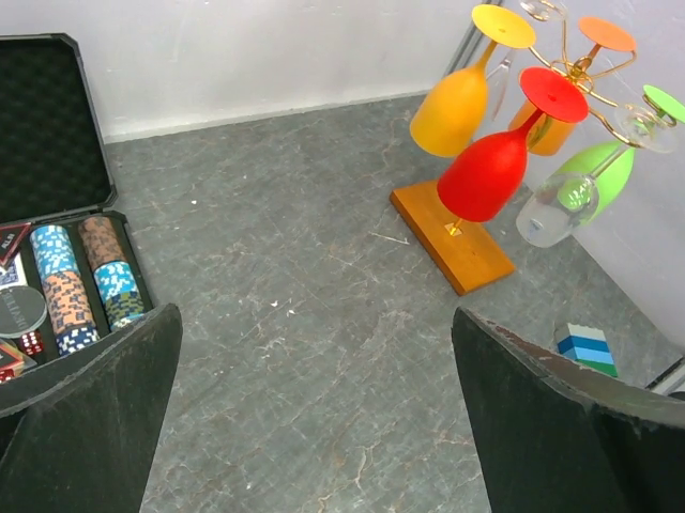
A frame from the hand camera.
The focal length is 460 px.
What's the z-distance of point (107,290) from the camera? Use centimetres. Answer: 50.0 centimetres
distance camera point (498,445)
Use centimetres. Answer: 11.1 centimetres
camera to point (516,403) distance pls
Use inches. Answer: 4.0 inches
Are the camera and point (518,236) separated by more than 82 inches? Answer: No
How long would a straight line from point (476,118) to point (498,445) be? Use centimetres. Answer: 53.4 centimetres
